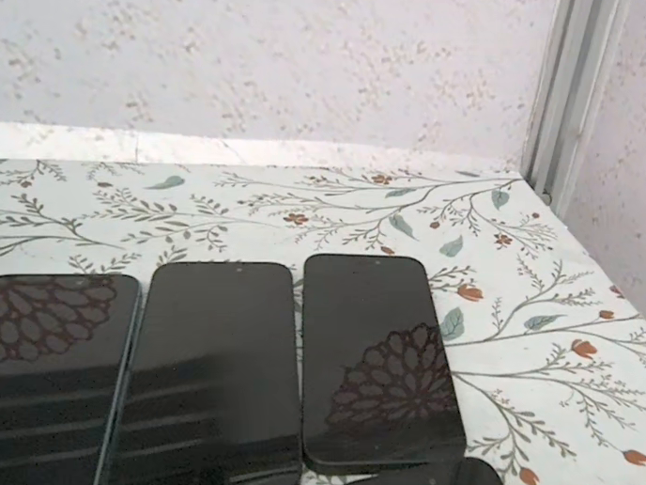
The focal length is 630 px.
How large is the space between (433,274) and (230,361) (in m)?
0.144

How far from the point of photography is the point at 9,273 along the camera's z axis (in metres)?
0.347

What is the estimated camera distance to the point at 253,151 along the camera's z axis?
53.6cm

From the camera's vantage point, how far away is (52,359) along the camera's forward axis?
29.9 cm

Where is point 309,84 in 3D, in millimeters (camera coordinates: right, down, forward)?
(-6, -117, 521)

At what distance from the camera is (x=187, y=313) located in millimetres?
329

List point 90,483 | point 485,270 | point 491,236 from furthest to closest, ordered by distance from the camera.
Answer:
1. point 491,236
2. point 485,270
3. point 90,483

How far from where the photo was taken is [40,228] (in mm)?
400

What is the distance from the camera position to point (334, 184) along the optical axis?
47.9 cm

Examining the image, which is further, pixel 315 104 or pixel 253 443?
pixel 315 104

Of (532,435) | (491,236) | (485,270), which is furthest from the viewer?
(491,236)

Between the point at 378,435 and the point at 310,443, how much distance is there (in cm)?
2.9

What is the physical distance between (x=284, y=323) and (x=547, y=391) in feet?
0.454

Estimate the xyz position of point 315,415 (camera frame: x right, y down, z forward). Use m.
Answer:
(-0.001, 0.071, 0.277)

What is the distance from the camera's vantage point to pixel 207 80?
50.9 cm

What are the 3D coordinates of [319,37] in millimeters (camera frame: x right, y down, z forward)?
(2, -147, 504)

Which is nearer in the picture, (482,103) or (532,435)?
(532,435)

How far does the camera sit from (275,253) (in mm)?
396

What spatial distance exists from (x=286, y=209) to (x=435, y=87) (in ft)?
0.594

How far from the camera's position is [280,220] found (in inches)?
16.95

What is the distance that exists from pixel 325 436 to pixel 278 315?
0.081 metres

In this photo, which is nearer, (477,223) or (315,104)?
(477,223)

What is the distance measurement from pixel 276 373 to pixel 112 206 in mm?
185
